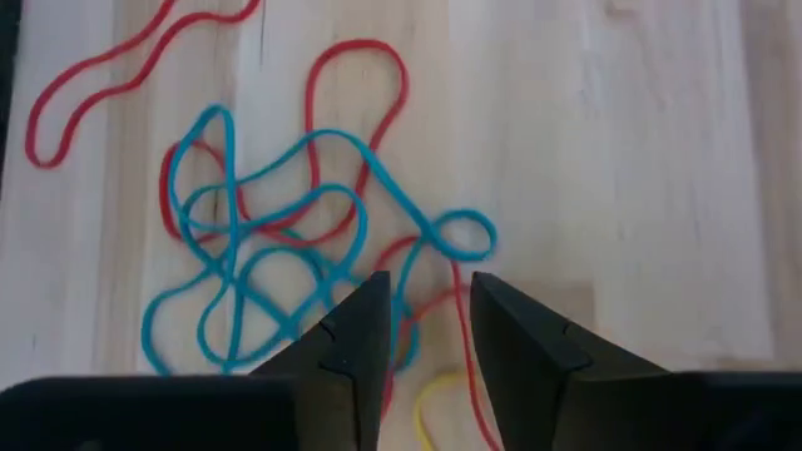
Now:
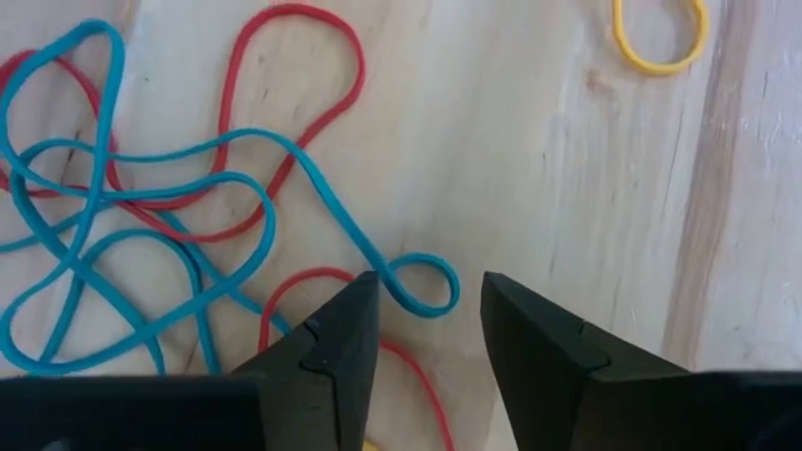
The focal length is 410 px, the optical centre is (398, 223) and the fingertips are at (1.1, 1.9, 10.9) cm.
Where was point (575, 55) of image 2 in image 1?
out of view
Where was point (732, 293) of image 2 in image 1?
out of view
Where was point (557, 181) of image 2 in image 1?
[600, 111]
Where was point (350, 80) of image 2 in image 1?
[397, 87]
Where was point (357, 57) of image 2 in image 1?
[399, 67]
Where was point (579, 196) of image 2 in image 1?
[627, 119]
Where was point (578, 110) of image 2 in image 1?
[604, 42]
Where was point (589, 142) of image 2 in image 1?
[624, 68]
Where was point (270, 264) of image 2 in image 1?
[367, 247]
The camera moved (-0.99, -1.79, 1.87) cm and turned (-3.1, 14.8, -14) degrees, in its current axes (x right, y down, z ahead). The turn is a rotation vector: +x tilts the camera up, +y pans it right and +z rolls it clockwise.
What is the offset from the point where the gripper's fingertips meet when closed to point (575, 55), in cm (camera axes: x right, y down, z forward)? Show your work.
Same point in image 1: out of view, so can't triangulate
Depth by eye ≈ 12.5 cm
Right of the camera = (x - centre x) · depth / focal length = (575 - 398) · 12.5 / 410 = 5.4 cm
Down from the camera = (y - centre y) · depth / focal length = (55 - 223) · 12.5 / 410 = -5.1 cm
Offset = (right, down, depth) - fingertips = (5.4, -5.1, 12.5) - (1.1, 1.9, 10.9) = (4.3, -7.0, 1.6) cm
Is that point where the fingertips would close? no
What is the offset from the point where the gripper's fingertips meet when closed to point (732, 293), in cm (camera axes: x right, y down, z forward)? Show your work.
Same point in image 1: out of view, so can't triangulate
Depth by eye ≈ 11.8 cm
Right of the camera = (x - centre x) · depth / focal length = (732 - 398) · 11.8 / 410 = 9.6 cm
Down from the camera = (y - centre y) · depth / focal length = (293 - 223) · 11.8 / 410 = 2.0 cm
Offset = (right, down, depth) - fingertips = (9.6, 2.0, 11.8) - (1.1, 1.9, 10.9) = (8.5, 0.1, 0.9) cm
Is that point where the fingertips would close? no
